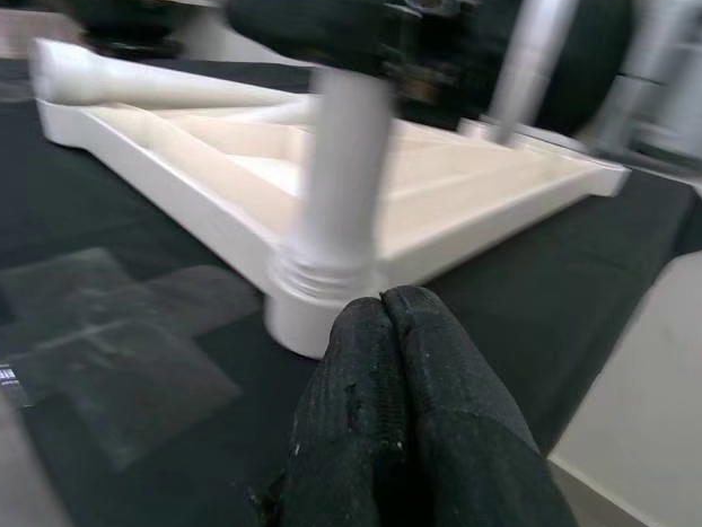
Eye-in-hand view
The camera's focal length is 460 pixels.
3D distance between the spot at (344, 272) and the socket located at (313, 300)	16 millimeters
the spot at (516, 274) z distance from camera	293 millimeters
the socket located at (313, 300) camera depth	177 millimeters
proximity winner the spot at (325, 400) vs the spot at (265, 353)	The spot at (325, 400)
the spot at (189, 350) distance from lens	189 millimeters
